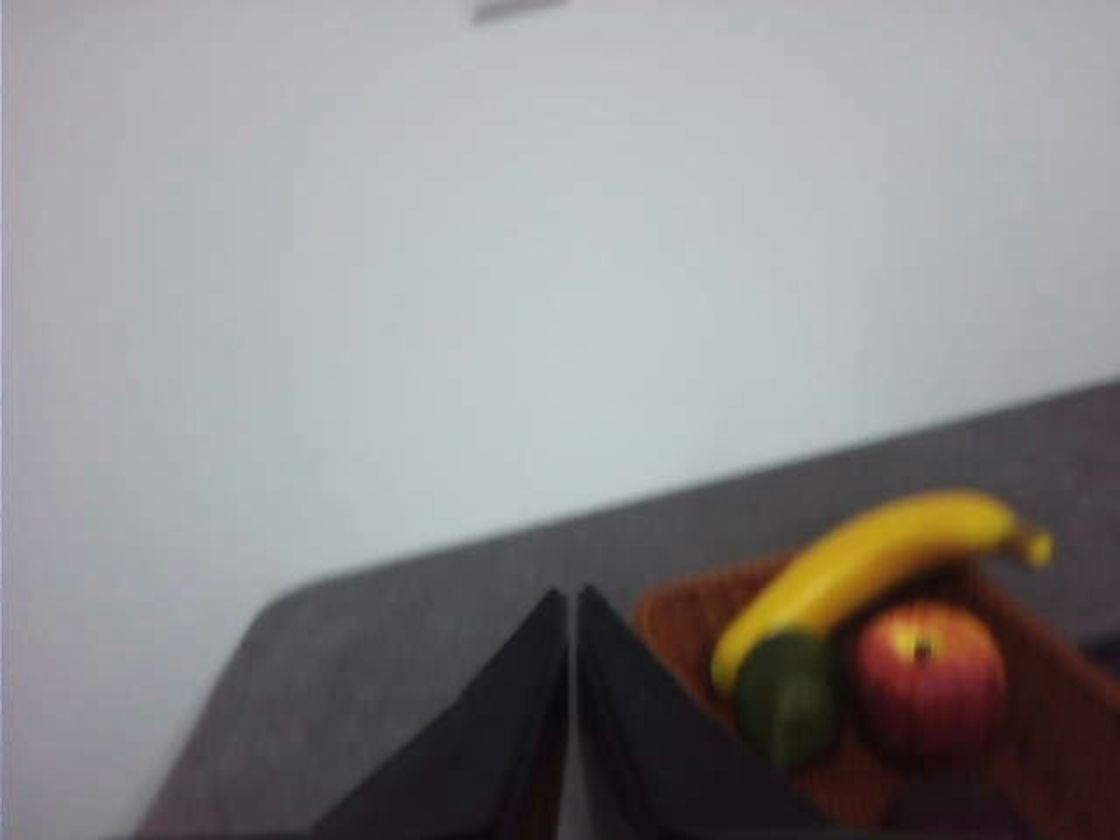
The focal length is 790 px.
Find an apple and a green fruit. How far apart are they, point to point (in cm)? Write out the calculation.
Apple: pixel (931, 678), depth ≈ 36.0 cm
Green fruit: pixel (788, 686), depth ≈ 39.3 cm
Difference in the image plane ≈ 5.7 cm
Depth difference = 39.3 − 36.0 = 3.3 cm
Straight-line distance = √(difference in the image plane² + depth difference²) = √(5.7² + 3.3²) = 6.6 cm
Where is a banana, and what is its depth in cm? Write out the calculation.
Position in the image: (912, 534)
Edges: (723, 634), (1015, 513)
Size in pixels = √((1015 − 723)² + (634 − 513)²) = 316 px
Physical size ≈ 16.9 cm
Distance = focal length × physical size ÷ size in pixels = 790 × 16.9 ÷ 316 = 42.2 cm
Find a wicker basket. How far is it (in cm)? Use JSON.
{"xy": [1056, 756], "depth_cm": 36.0}
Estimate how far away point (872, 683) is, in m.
0.373
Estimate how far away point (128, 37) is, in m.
0.610
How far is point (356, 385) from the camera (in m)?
0.707
